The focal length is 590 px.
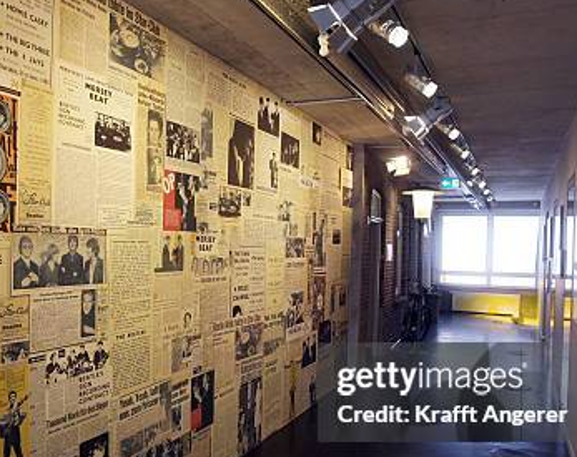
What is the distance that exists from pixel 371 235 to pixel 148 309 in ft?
13.9

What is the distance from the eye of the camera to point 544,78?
3986mm

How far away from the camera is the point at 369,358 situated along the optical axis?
6418 mm

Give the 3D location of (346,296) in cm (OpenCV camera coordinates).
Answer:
(56, 68, 586)

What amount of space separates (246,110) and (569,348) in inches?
114

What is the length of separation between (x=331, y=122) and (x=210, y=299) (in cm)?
220

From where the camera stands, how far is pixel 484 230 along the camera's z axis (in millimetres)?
14058

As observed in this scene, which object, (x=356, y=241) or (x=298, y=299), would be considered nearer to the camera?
(x=298, y=299)

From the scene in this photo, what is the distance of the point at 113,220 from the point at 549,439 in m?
3.77

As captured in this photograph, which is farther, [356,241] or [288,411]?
[356,241]

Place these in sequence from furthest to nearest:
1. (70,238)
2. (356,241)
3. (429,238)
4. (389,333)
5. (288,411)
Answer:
1. (429,238)
2. (389,333)
3. (356,241)
4. (288,411)
5. (70,238)

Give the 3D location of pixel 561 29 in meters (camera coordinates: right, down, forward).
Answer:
(1.34, -0.98, 3.14)

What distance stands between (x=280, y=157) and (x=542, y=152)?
12.1ft

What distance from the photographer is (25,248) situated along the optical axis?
81.0 inches

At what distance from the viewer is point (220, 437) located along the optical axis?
348cm

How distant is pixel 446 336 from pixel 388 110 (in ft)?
22.4

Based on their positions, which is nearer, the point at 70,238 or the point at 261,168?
the point at 70,238

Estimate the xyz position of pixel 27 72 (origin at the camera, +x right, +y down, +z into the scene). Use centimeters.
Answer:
(-95, -57, 207)

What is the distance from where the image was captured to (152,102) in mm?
2797

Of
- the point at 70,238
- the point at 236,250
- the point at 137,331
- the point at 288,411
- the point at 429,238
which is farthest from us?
the point at 429,238

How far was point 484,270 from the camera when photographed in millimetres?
14116

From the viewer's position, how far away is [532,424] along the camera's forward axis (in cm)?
493

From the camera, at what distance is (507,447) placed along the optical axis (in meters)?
4.30
